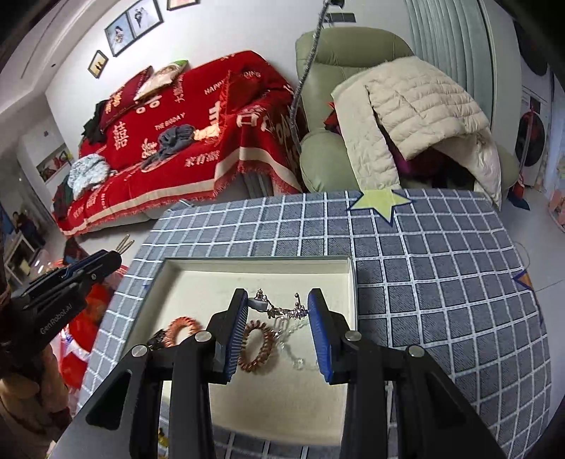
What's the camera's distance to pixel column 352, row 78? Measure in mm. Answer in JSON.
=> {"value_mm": 592}
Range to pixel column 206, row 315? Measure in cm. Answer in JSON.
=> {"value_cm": 27.3}
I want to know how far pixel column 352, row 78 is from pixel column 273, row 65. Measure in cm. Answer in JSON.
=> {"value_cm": 91.5}
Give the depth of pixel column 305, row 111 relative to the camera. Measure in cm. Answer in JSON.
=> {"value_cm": 94.6}
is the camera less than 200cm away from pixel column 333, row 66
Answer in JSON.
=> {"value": true}
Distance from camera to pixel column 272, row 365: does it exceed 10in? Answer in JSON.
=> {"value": false}
